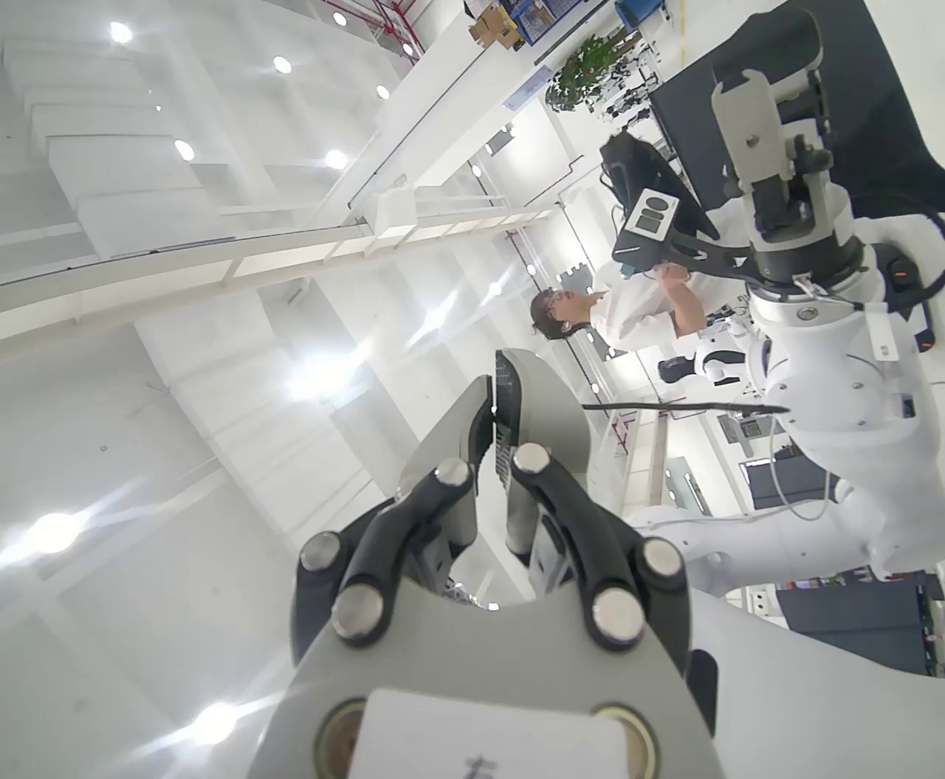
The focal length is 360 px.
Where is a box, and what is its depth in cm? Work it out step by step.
Location: (493, 25)
Edges: (478, 43), (511, 19)
Span in the image = √((511 − 478)² + (43 − 19)²) = 41 px
Physical span ≈ 35.3 cm
Distance = focal length × physical span / span in the image = 360 × 35.3 / 41 = 310.0 cm
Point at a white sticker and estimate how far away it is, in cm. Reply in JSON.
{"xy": [877, 317], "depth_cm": 22.4}
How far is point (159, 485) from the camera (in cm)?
224.3
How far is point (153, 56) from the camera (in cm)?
255.3
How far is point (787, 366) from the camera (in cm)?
28.3
